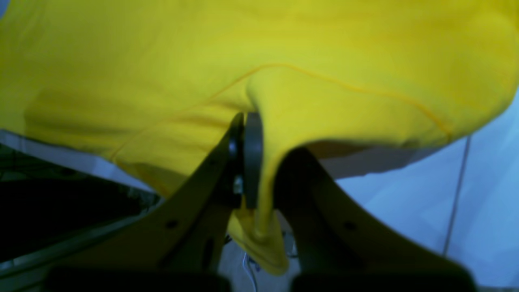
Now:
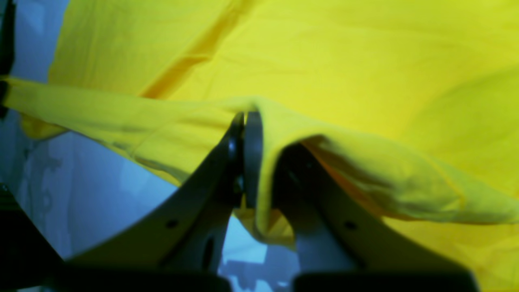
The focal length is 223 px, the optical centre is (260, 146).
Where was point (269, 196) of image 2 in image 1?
on the gripper
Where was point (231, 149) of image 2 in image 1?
on the gripper
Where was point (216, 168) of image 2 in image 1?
on the gripper
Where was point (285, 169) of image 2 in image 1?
on the gripper
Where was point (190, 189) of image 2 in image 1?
on the gripper
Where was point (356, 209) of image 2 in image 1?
on the gripper
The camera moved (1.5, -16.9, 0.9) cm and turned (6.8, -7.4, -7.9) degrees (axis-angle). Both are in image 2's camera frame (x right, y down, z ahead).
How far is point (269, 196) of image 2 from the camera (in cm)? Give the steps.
Match in image 1: it moves with the camera, so can't triangulate
Estimated depth ≈ 9.5 cm
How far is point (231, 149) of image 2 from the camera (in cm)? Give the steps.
Match in image 1: it moves with the camera, so can't triangulate
Estimated depth ≈ 9.0 cm
